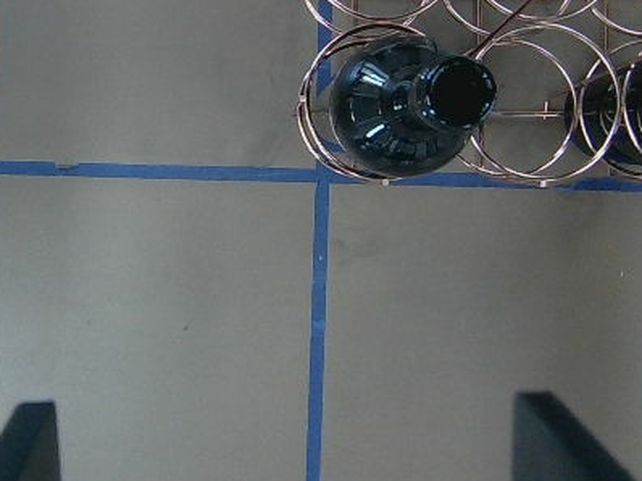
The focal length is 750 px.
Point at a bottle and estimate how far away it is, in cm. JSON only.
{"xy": [408, 102], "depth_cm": 29.5}
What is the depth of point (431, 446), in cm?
51.8
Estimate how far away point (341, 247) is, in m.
0.524
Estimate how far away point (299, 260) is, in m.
0.525
